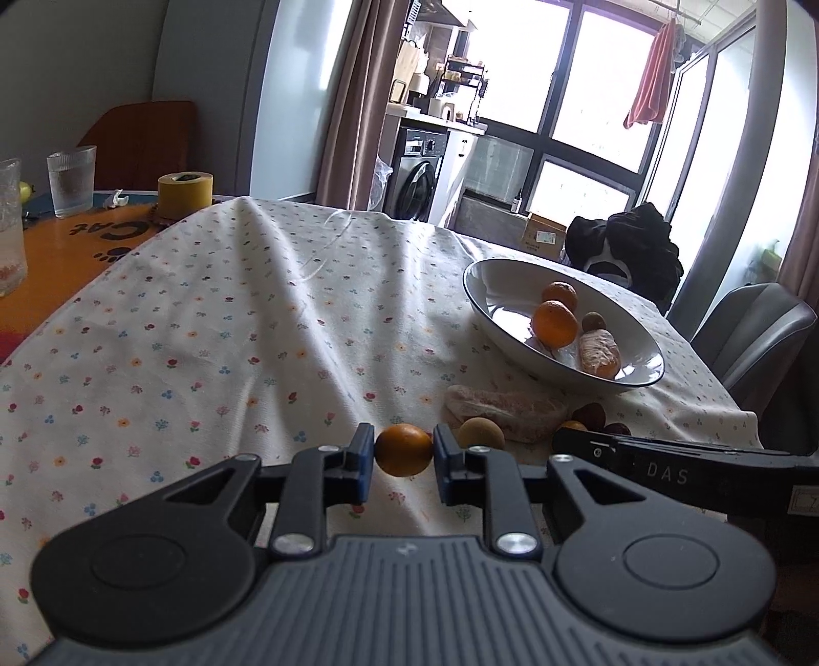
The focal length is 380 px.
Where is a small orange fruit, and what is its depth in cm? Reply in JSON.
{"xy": [558, 287], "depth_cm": 36.7}
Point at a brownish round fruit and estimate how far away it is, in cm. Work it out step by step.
Position in the image: (402, 447)
Edges: (403, 423), (403, 476)
Apparent size = 476 - 423 = 53 px
Physical size ≈ 2.0 cm
Depth = focal length · physical size / apparent size = 380 · 2.0 / 53 = 14.3 cm
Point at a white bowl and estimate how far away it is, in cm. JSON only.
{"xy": [504, 290], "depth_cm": 37.1}
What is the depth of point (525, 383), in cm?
28.0
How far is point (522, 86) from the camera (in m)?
2.273
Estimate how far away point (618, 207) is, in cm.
240.5
